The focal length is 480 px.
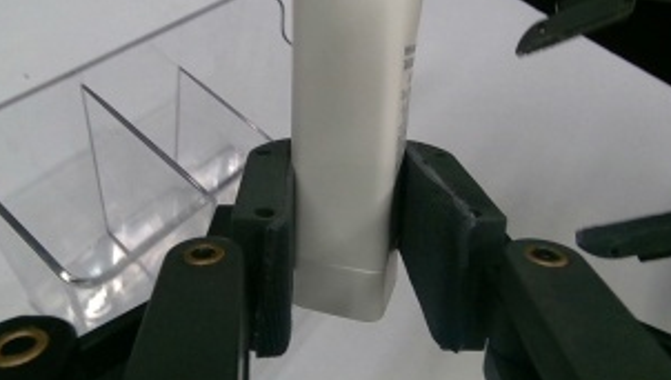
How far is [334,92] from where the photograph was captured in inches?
3.57

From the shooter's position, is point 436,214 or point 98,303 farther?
point 98,303

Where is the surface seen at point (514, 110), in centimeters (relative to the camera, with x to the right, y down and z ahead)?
(13.4, -6.0, 36.7)

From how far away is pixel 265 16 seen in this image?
19.4cm

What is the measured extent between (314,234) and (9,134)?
0.10m

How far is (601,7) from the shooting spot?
6.80 inches

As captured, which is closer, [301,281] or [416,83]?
[301,281]

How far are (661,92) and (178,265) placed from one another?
0.51m

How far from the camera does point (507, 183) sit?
1.043 feet

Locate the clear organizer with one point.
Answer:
(109,154)

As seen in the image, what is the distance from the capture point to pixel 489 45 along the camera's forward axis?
0.41m

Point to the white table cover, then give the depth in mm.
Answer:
(554, 145), 356 mm

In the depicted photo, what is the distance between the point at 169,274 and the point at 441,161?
0.06 m

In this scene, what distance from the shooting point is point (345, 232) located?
0.10 metres

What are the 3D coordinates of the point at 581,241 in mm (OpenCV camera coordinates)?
(96, 20, 193)

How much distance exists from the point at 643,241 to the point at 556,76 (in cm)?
27.2

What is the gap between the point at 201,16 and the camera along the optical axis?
0.578 feet

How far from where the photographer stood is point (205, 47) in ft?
0.61
